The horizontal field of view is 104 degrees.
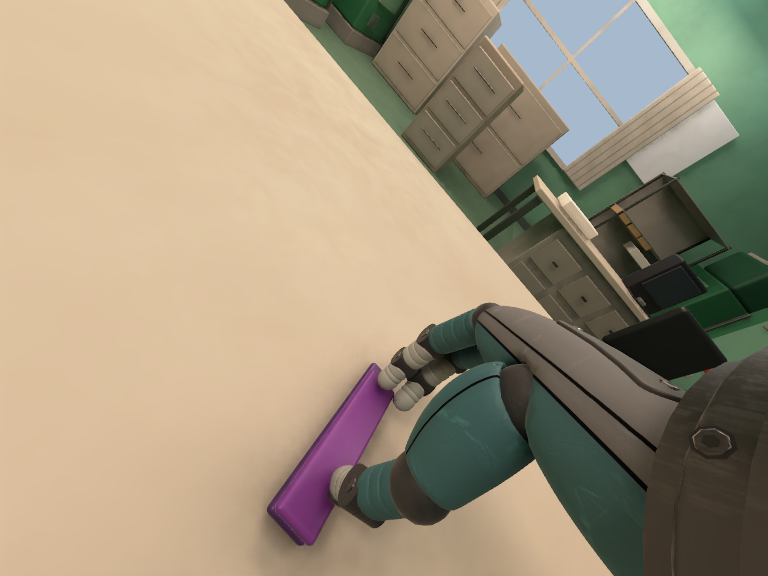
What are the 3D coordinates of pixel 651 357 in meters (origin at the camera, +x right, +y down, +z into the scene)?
(1.634, 0.425, 1.827)

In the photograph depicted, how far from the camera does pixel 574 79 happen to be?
13.584 feet

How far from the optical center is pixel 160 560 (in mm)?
89

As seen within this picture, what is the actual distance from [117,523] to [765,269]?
18.099 feet

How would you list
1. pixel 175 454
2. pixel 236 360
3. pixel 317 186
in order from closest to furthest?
1. pixel 175 454
2. pixel 236 360
3. pixel 317 186

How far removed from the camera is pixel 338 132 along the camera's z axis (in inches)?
13.15

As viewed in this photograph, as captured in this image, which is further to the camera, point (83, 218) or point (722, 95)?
point (722, 95)

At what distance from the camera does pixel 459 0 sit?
3.47 m

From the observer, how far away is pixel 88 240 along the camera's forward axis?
4.73 inches

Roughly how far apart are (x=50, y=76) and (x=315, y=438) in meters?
0.22

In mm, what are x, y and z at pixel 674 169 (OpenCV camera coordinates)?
(4019, -1639, 4136)

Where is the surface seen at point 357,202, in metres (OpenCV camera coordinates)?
(-0.025, -0.080, 0.280)

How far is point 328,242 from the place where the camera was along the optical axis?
22.0 centimetres

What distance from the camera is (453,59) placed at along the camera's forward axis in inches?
146.85

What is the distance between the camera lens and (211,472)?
0.353 feet

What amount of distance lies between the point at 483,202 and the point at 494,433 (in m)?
4.49

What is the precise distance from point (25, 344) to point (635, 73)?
5.82 m

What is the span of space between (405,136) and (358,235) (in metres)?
3.36

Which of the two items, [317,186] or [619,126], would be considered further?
[619,126]

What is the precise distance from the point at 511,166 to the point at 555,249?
2179 millimetres

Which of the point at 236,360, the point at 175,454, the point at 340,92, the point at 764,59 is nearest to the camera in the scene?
the point at 175,454

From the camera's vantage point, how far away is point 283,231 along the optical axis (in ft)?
0.64

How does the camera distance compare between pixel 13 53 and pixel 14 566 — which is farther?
pixel 13 53
